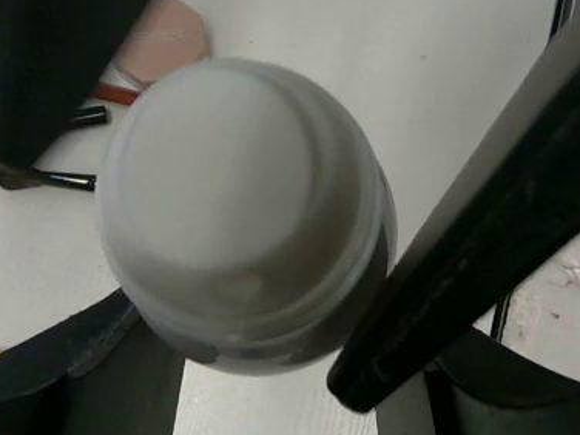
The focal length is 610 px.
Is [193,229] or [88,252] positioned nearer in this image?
[193,229]

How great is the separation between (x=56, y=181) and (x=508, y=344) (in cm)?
32.7

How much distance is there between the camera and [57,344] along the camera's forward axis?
0.297ft

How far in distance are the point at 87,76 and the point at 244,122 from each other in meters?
0.04

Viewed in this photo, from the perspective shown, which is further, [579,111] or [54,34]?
[54,34]

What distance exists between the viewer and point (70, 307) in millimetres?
396

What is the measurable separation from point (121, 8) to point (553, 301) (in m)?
0.41

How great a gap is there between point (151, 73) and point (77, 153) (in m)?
0.08

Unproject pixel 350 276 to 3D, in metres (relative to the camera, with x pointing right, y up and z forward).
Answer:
(0.007, -0.007, 0.071)

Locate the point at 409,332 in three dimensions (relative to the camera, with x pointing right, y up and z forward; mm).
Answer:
(13, -13, 66)

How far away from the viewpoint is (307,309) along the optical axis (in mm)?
69

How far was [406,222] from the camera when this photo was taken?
1.390 ft

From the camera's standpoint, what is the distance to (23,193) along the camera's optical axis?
0.41m

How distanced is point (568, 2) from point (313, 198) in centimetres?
49.9

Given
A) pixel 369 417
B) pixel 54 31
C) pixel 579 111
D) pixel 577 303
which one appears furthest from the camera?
pixel 577 303

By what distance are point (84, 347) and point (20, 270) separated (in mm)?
343

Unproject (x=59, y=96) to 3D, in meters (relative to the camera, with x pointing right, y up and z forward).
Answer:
(-0.031, 0.016, 0.081)

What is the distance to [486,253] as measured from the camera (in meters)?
0.06

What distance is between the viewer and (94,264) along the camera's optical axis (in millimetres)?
403

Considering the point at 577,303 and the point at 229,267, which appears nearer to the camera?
the point at 229,267

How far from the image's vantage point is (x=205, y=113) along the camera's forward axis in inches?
2.19

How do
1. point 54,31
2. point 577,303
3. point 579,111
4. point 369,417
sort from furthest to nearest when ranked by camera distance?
point 577,303 > point 369,417 > point 54,31 > point 579,111

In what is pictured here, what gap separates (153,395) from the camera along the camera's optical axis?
0.11 meters
